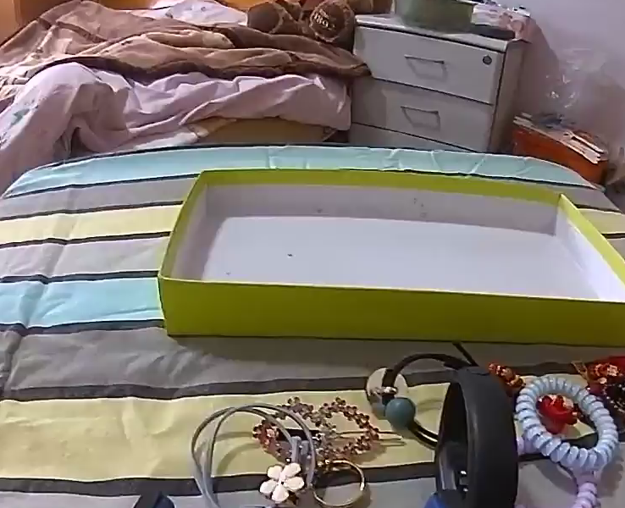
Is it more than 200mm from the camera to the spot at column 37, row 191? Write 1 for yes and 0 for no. 1
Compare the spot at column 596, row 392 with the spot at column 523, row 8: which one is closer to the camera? the spot at column 596, row 392
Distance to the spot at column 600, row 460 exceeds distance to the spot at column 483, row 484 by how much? 37mm
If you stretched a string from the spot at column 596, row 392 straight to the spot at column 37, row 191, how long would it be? 456mm
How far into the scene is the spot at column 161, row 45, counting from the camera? 1157mm
